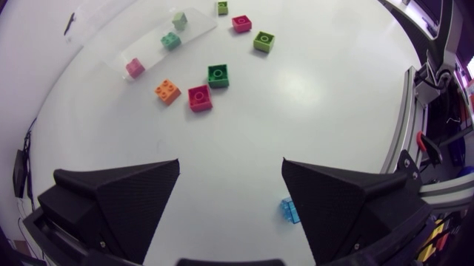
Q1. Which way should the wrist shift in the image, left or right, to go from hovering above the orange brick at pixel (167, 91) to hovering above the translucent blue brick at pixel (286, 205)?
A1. right

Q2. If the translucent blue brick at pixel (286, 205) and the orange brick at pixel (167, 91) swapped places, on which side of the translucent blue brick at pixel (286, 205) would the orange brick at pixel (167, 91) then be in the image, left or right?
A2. right

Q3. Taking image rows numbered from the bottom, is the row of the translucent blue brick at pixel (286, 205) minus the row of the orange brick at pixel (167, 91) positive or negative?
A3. negative

